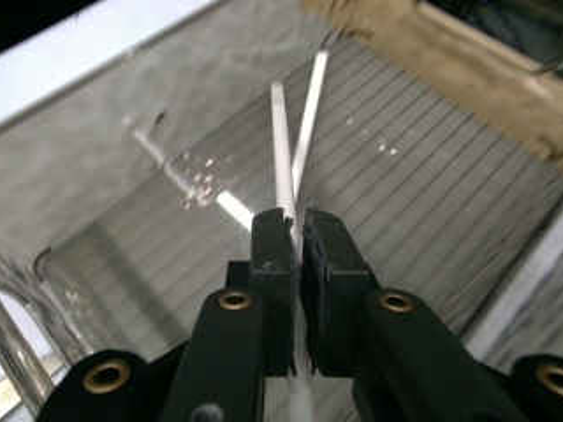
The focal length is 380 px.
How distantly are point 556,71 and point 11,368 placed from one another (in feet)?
0.863

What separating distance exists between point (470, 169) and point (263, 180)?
115 millimetres

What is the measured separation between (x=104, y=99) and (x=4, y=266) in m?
0.080

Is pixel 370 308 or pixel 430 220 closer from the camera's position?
pixel 370 308

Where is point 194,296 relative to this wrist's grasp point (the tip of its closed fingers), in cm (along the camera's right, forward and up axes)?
(-4.3, 6.8, -3.4)

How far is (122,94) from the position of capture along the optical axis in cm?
16.0

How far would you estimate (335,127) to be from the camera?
22.9 cm

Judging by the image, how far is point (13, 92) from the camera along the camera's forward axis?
0.237 metres

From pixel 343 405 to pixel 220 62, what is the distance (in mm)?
171

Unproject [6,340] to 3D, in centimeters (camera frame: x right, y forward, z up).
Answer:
(-7.8, 10.2, -3.7)

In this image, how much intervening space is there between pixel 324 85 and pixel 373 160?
6.2 cm

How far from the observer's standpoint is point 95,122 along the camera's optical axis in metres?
0.159

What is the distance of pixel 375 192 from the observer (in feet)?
0.689

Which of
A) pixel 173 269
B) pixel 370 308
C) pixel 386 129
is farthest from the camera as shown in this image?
pixel 386 129

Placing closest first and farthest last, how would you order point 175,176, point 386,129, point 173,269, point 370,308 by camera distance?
point 370,308 < point 173,269 < point 175,176 < point 386,129

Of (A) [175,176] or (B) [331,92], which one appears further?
(B) [331,92]

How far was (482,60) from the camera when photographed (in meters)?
0.228

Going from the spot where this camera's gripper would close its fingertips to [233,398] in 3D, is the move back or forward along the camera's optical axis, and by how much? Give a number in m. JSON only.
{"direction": "back", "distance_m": 0.065}

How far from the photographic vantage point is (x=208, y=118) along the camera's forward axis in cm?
21.4

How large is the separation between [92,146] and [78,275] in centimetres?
6.5

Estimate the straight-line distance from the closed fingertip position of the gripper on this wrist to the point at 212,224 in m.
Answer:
0.092

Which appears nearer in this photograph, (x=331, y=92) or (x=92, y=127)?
(x=92, y=127)

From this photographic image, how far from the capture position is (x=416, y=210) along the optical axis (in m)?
0.206

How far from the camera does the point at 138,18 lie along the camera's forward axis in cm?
27.2

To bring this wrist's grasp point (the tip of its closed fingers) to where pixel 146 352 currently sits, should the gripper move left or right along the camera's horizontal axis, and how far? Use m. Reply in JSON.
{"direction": "left", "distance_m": 0.062}

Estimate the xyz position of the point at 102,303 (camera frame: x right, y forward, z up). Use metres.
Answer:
(-0.086, 0.178, -0.044)

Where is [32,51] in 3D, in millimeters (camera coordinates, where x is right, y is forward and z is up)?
(-174, 254, 112)
